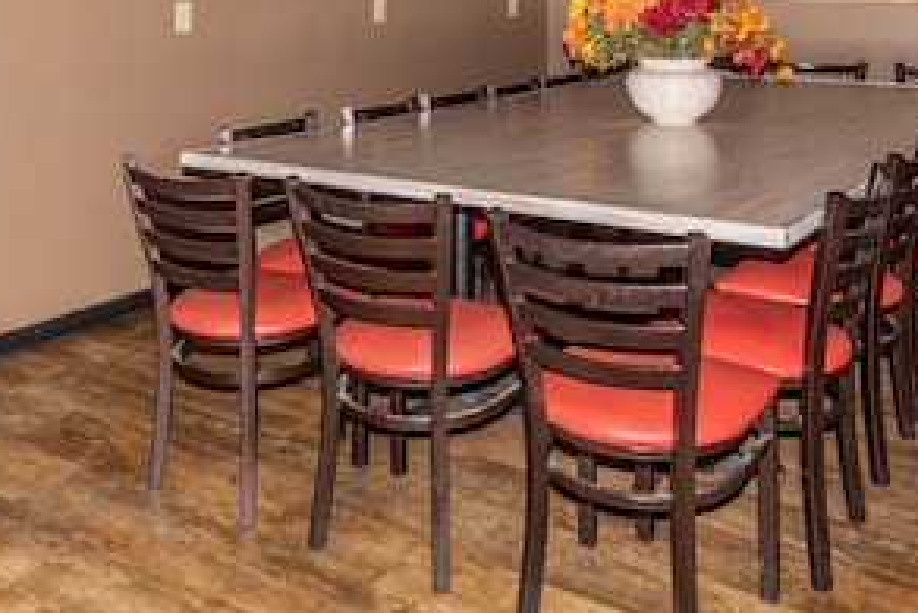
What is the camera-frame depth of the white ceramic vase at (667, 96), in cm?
371.5
